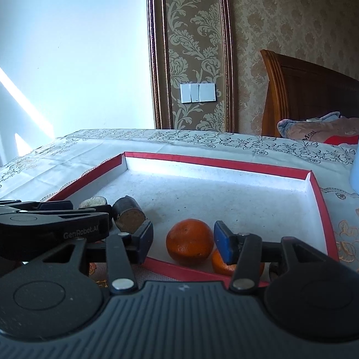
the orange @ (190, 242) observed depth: 16.7 cm
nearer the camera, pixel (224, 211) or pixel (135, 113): pixel (224, 211)
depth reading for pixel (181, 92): 87.8 cm
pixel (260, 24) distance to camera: 88.2 cm
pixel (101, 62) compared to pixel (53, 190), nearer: pixel (53, 190)
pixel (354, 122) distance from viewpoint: 107.6 cm
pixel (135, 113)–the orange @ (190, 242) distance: 83.6 cm
